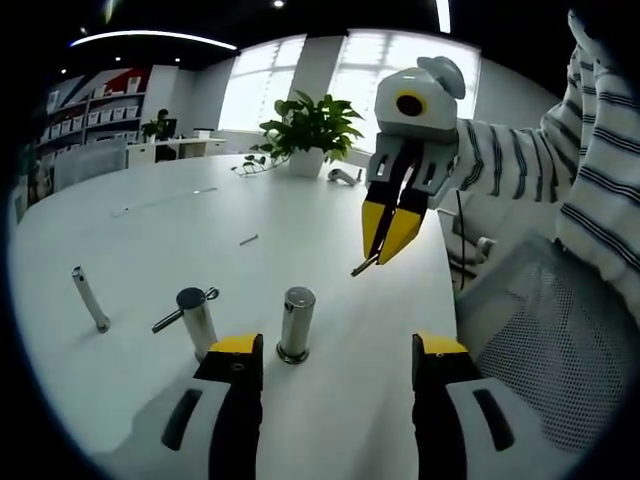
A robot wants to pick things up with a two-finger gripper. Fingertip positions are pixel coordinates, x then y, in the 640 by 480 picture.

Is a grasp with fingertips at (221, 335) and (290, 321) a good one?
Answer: No

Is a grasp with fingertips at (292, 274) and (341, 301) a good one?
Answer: No

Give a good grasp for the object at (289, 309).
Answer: [[260, 334], [323, 316]]

